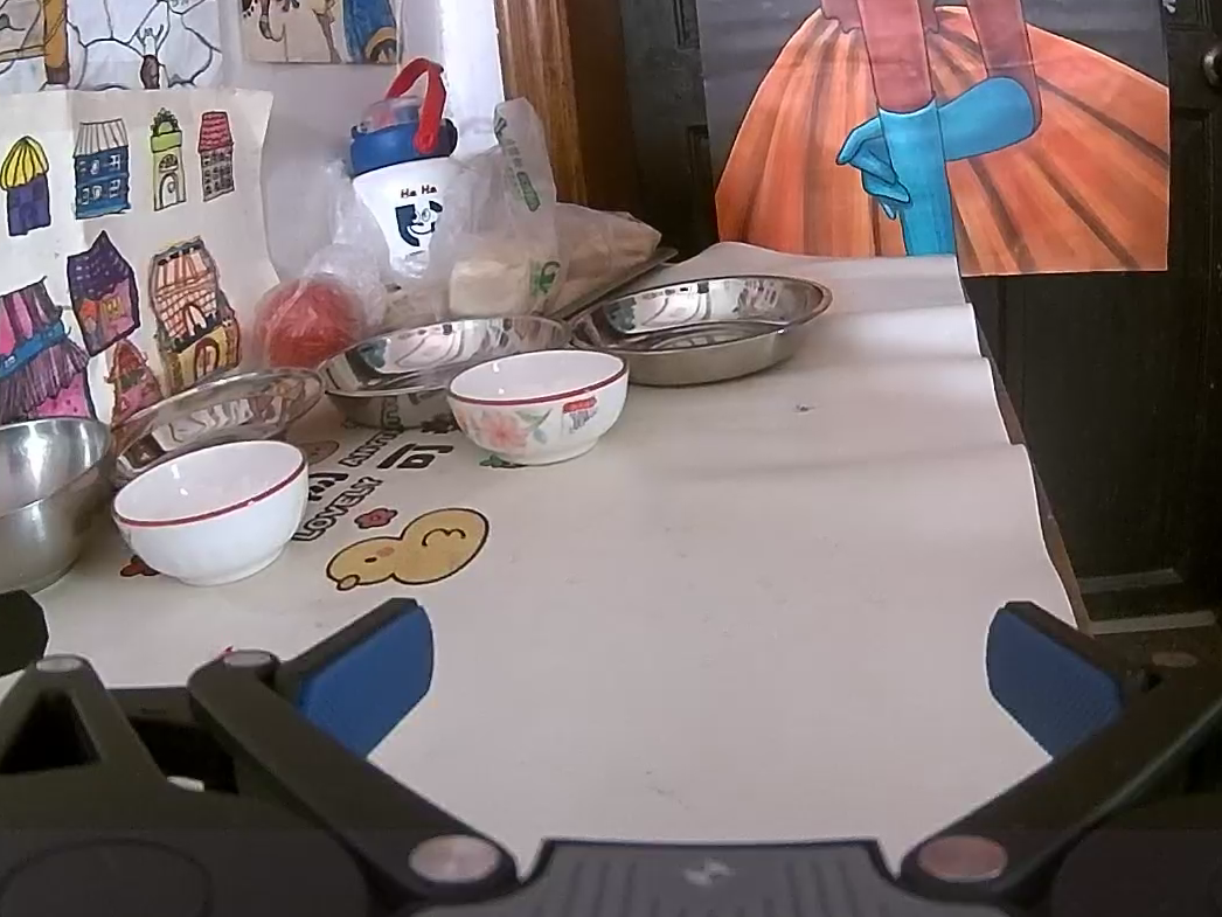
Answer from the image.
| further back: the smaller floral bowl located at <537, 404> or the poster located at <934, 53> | The poster. |
